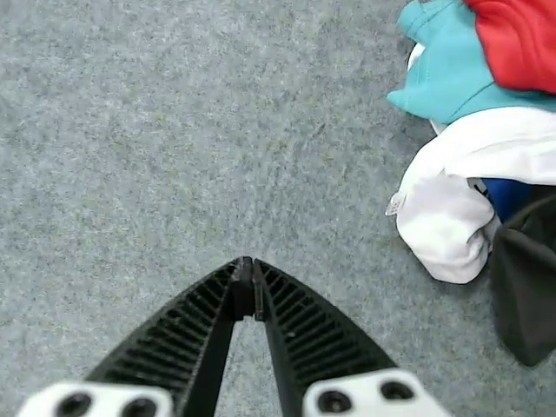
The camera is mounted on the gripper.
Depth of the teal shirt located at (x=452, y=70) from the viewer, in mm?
Roughly 233 millimeters.
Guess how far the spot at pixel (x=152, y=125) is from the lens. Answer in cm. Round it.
That's 30 centimeters.
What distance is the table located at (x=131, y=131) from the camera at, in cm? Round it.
Depth: 30 centimeters.
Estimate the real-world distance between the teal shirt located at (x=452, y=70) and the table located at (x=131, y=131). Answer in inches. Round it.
Approximately 9 inches.
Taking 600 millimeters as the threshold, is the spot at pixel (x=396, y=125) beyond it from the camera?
No.
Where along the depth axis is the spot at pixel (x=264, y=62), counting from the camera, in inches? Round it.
Estimated at 12 inches.
